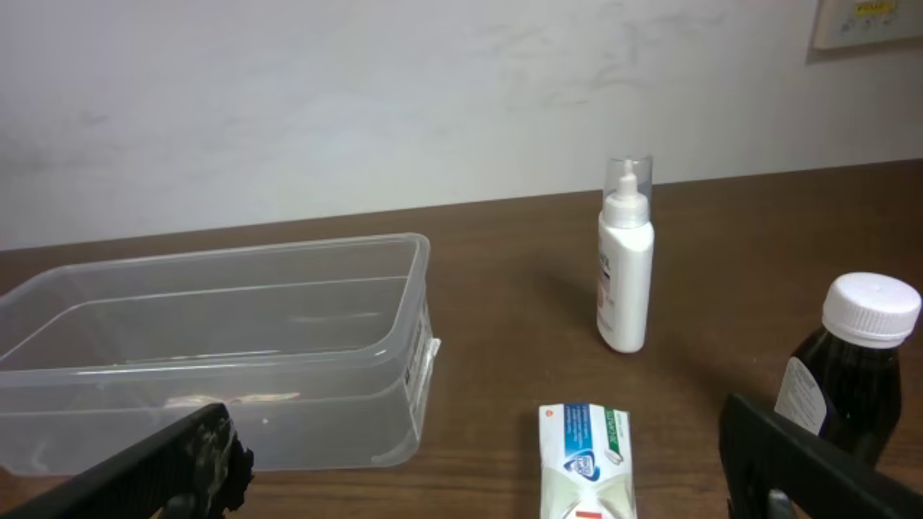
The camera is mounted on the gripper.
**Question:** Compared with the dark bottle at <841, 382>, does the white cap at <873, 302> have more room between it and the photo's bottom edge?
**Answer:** yes

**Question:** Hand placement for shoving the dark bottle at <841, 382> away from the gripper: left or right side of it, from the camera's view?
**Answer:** left

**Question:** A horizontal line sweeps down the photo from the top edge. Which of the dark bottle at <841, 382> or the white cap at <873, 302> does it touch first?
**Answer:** the white cap

